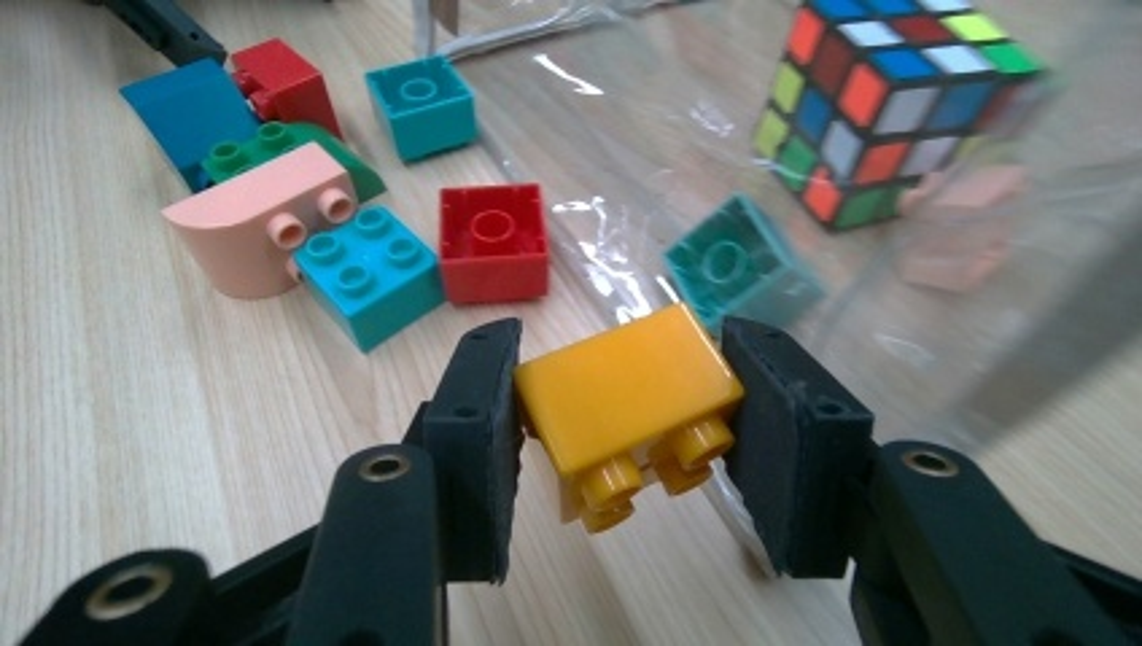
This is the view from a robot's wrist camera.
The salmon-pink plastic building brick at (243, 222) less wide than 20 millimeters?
no
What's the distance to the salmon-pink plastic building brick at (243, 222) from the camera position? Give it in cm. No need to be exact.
16 centimeters
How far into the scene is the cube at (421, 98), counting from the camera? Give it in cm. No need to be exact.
21 centimeters
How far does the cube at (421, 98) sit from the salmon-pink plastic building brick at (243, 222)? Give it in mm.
84 millimeters
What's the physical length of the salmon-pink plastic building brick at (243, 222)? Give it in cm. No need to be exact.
5 centimeters
